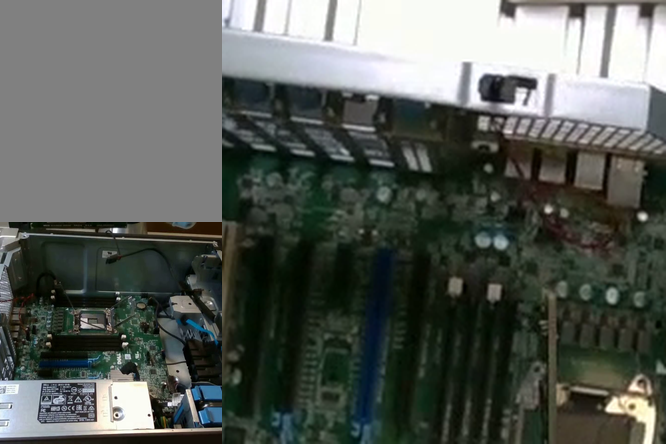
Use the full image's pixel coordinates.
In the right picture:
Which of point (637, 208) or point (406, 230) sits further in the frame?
point (406, 230)

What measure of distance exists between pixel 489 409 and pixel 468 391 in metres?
0.01

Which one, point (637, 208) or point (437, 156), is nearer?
point (437, 156)

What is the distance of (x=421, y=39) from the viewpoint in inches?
17.69

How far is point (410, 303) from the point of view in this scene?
41.9cm

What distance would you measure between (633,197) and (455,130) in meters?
0.10

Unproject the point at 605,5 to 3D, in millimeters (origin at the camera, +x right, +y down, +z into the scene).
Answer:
(94, -125, 454)

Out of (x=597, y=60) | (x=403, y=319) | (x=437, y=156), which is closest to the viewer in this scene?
(x=437, y=156)

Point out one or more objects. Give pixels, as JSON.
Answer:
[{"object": "ram", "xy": [551, 393]}]

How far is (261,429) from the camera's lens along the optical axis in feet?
1.36

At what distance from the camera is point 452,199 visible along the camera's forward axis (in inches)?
16.70

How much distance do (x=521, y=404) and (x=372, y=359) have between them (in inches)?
3.26

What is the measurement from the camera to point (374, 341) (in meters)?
0.41

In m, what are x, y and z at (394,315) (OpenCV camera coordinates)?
(-0.026, 0.050, 0.419)

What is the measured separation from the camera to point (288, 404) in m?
0.41

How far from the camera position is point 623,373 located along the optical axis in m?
0.41

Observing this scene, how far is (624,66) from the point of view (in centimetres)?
44.9

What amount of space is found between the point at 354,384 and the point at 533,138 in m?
0.16
